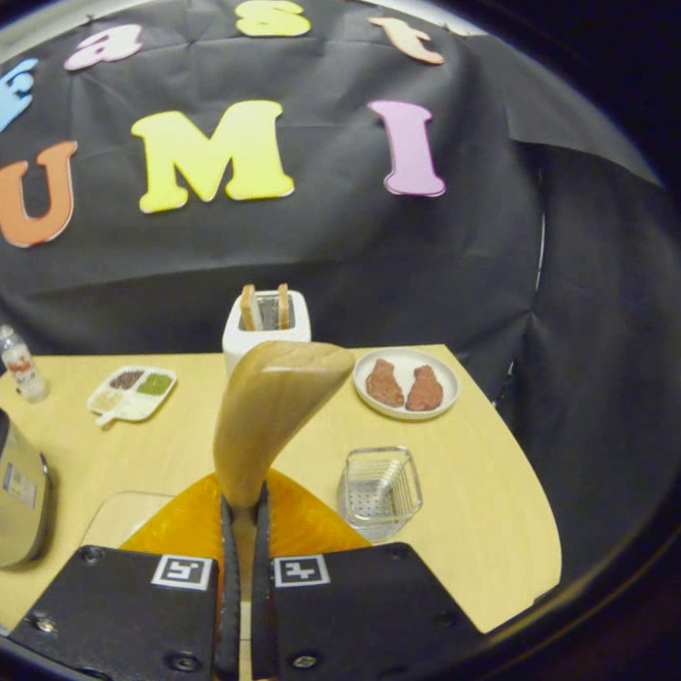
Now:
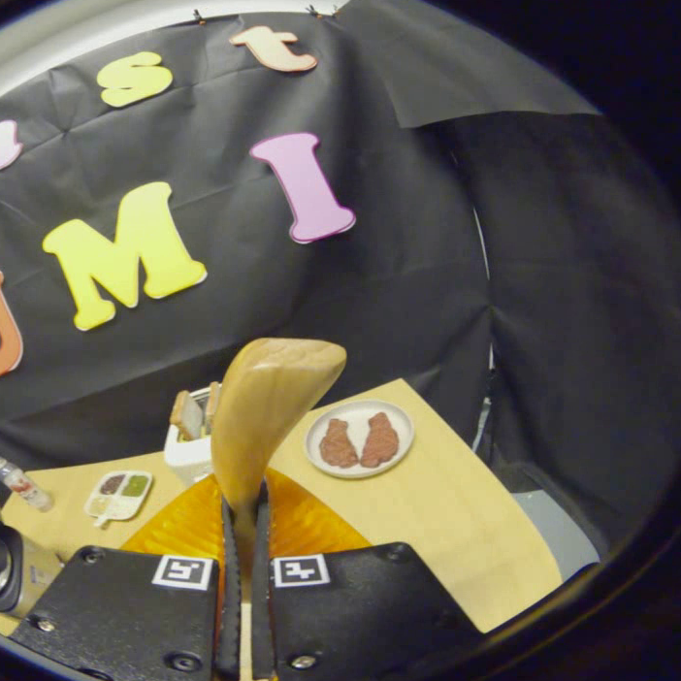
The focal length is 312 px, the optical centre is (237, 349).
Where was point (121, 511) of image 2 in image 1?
[132, 411]
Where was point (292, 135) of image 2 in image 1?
[409, 105]
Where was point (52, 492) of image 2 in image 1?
[51, 380]
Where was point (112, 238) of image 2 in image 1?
[208, 134]
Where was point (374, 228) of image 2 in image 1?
[455, 206]
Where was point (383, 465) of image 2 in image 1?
[427, 412]
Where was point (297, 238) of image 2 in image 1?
[389, 186]
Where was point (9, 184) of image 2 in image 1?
[116, 73]
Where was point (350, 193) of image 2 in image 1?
[446, 168]
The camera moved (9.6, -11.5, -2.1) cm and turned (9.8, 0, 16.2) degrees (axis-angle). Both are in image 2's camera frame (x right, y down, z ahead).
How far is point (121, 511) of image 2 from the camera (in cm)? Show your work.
Match in image 1: (132, 411)
Lens distortion: too large to triangulate
Depth ≈ 51.6 cm
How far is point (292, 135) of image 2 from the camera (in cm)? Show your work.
Match in image 1: (409, 105)
Lens distortion: too large to triangulate
Depth ≈ 58.3 cm
